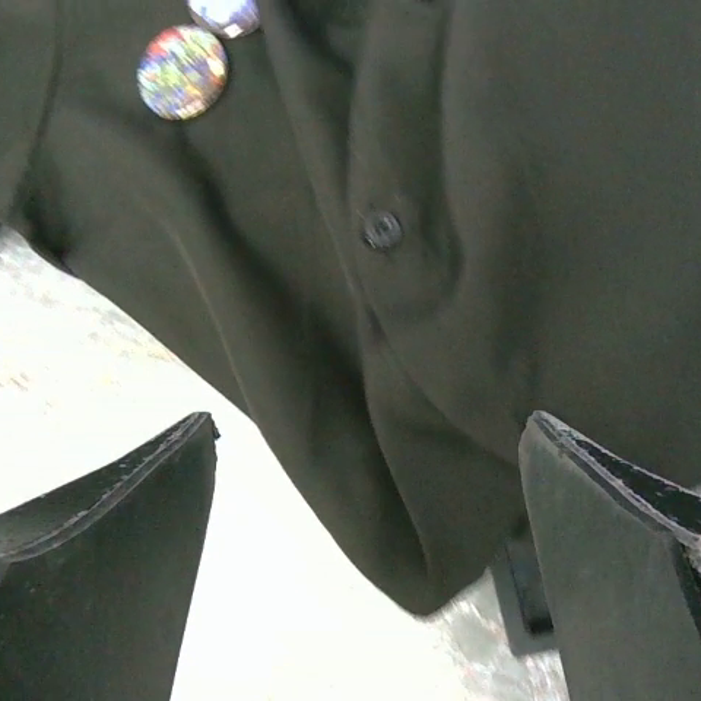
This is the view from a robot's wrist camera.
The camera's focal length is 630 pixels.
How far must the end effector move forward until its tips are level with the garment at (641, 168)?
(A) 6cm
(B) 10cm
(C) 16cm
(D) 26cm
(B) 10cm
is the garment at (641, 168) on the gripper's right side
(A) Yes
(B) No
(A) Yes
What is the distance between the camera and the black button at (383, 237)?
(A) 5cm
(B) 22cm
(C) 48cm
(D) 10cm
(B) 22cm
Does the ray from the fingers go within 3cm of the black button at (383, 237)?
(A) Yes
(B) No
(A) Yes
